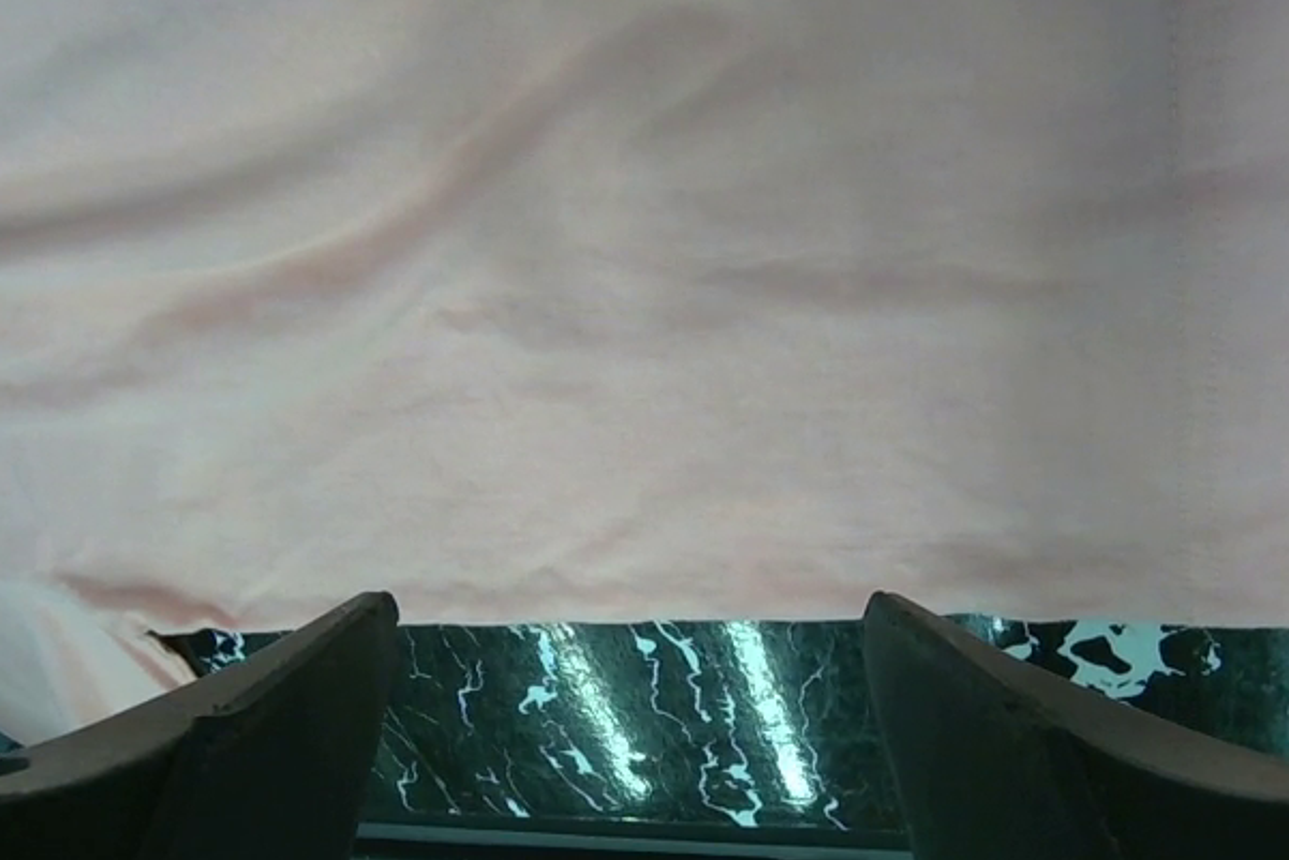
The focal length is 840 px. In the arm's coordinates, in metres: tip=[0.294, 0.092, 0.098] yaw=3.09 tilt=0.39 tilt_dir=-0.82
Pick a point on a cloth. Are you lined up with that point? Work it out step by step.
Cloth: at (487, 301)
Where the gripper would land: (727, 393)
Error right in the picture ≈ -0.065 m
Error up in the picture ≈ 0.020 m
Picture right, in the arm's axes = (cos(yaw), sin(yaw)) = (cos(3.09), sin(3.09)) = (-0.999, 0.052)
Picture up, in the arm's axes = (-sin(yaw), cos(yaw)) = (-0.052, -0.999)
Move = error right * picture right + error up * picture up = -0.065 * (-0.999, 0.052) + 0.020 * (-0.052, -0.999) = (0.064, -0.023) m
Target = tip + move = (0.294, 0.092) + (0.064, -0.023) = (0.358, 0.069) m
Length of the move = sqrt(0.064^2 + (-0.023)^2) = 0.068 m
Lined up (within 0.02 m)? 0.068 >= 0.02, so no
